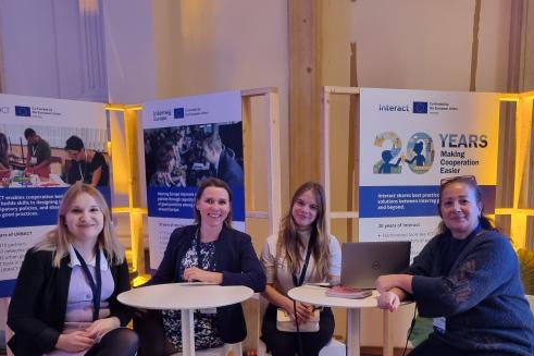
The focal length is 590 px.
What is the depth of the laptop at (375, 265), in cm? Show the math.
Endpoints: (341, 265), (409, 265)
True size ≈ 25.3 cm
Size in the image = 409 − 341 = 68 px
Distance = focal length × true size / size in the image = 590 × 25.3 / 68 = 219.5 cm
